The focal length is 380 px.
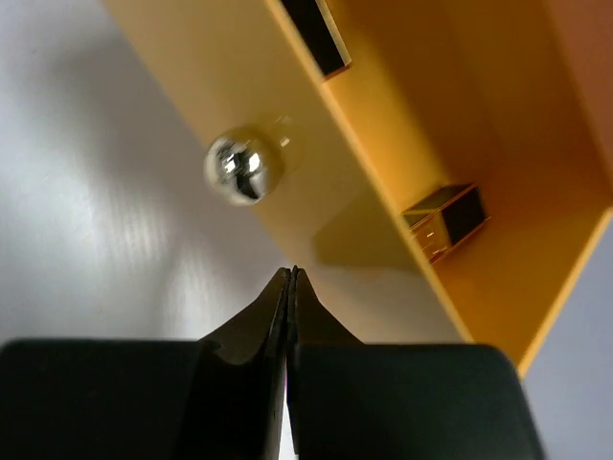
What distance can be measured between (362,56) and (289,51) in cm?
13.3

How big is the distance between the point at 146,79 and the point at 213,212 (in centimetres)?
8.8

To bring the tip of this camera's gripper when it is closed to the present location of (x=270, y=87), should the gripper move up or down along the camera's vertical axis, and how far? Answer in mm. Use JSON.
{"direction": "up", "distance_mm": 56}

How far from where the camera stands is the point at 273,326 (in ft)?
0.291

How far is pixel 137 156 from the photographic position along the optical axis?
22.0 centimetres

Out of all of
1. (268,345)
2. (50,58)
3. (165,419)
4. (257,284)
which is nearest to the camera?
(165,419)

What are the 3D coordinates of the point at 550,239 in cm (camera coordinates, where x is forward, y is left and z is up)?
(16.8, -11.0, -0.2)

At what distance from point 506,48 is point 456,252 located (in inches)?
4.00

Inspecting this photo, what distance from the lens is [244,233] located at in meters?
0.255

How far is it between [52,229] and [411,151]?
0.203m

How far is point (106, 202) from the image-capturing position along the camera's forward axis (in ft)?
0.695

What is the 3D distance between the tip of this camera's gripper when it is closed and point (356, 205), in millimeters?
53

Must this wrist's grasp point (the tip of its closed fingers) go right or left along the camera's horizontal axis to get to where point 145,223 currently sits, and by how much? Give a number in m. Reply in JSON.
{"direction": "left", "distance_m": 0.090}

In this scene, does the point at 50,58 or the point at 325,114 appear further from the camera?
the point at 50,58

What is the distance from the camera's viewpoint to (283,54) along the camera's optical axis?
0.293 ft

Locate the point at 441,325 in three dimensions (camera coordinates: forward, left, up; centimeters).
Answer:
(12.0, -4.3, -2.9)

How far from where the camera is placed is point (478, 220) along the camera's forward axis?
0.207 metres

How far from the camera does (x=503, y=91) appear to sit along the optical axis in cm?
18.9

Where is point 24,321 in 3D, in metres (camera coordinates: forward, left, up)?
(0.192, 0.147, -0.044)

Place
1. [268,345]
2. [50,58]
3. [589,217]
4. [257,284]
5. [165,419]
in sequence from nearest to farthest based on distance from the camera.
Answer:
[165,419], [268,345], [589,217], [50,58], [257,284]

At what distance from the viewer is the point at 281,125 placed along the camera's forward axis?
108 millimetres

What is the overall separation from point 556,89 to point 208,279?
21.4 cm

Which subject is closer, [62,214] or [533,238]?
[533,238]

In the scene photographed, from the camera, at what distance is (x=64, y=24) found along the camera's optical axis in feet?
0.658

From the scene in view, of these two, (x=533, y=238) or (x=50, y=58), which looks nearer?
(x=533, y=238)

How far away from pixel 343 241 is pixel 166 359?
0.096 metres

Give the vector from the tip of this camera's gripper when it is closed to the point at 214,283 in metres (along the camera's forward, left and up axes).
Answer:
(0.095, 0.054, -0.014)
